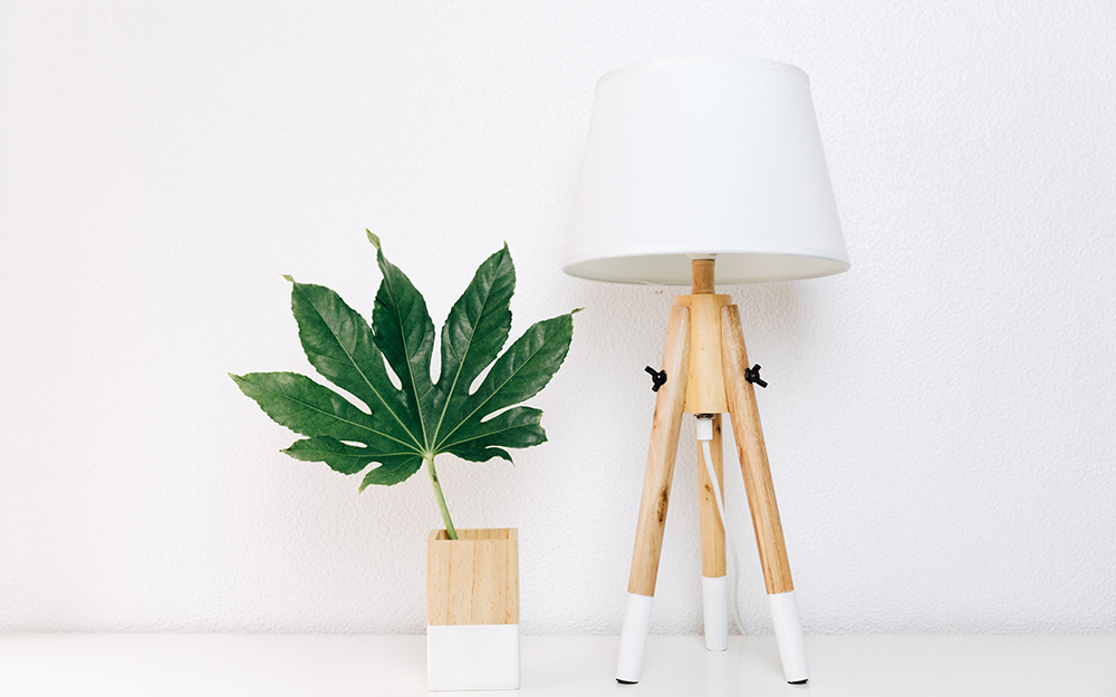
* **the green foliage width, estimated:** 0.242 metres
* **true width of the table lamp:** 0.194 metres
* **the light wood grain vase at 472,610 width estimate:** 0.066 metres
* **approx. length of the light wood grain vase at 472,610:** 0.116 metres
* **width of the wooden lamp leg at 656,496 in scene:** 0.020 metres
